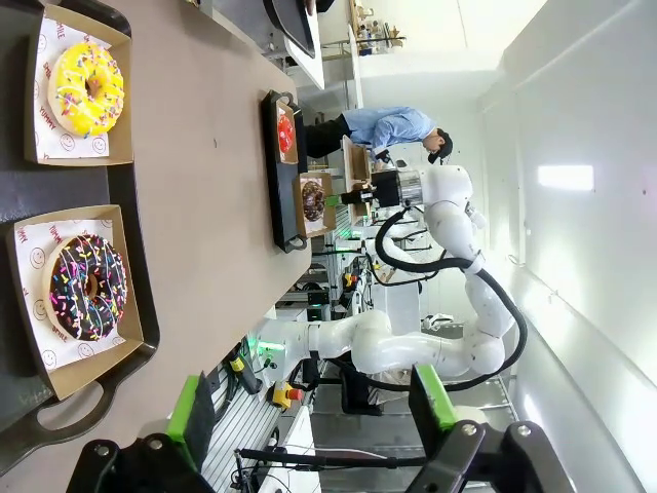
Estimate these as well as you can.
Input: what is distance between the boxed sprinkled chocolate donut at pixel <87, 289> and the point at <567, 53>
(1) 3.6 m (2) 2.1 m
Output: (1) 3.6 m
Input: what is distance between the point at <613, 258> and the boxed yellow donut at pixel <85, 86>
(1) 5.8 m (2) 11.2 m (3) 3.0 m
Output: (3) 3.0 m
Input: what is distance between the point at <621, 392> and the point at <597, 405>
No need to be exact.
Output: 0.3 m
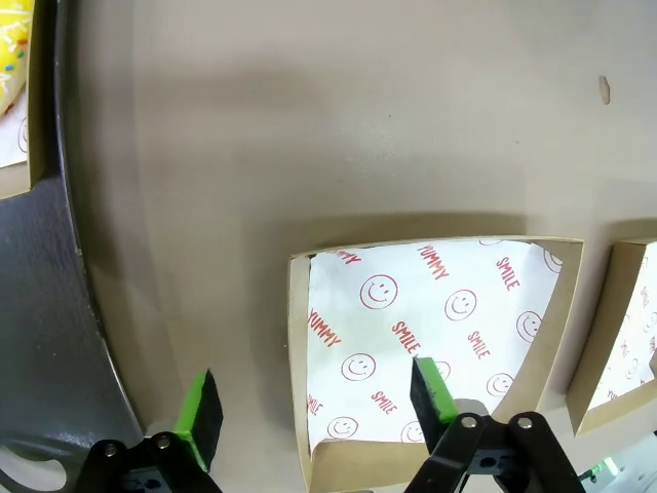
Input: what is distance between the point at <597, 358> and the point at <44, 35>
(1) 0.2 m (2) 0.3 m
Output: (2) 0.3 m
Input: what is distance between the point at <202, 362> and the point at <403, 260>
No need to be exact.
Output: 0.1 m
